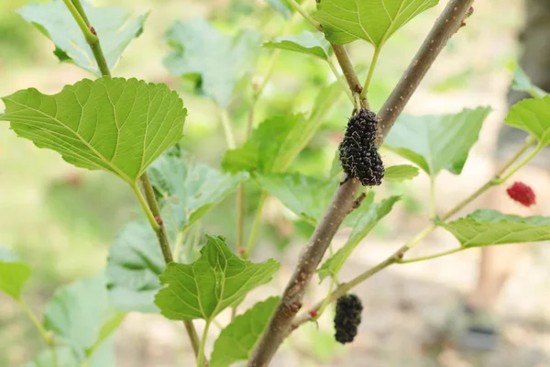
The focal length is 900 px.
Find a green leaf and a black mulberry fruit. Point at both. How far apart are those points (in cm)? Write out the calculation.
Green leaf: pixel (210, 283), depth ≈ 32.7 cm
Black mulberry fruit: pixel (362, 150), depth ≈ 30.7 cm
Gap across the image ≈ 7.1 cm
Depth gap = 32.7 - 30.7 = 2.0 cm
Straight-line distance = √(gap across the image² + depth gap²) = √(7.1² + 2.0²) = 7.4 cm
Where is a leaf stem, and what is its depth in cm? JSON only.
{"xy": [430, 256], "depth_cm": 34.5}
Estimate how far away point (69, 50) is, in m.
0.38
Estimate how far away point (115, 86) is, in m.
0.30
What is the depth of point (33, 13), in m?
0.40
